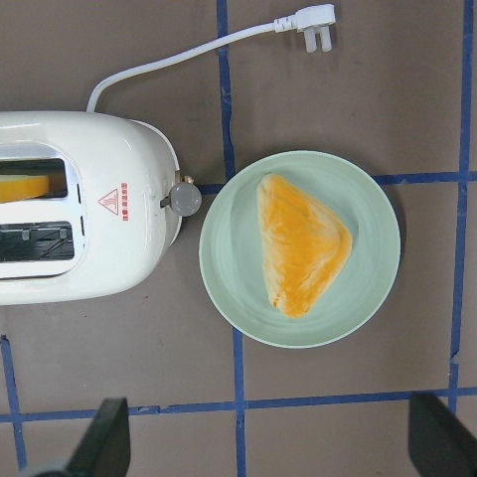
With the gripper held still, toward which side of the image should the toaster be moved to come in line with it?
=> right
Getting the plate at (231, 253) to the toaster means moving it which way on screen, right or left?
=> left
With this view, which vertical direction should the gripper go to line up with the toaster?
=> up
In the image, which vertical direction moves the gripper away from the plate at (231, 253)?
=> down
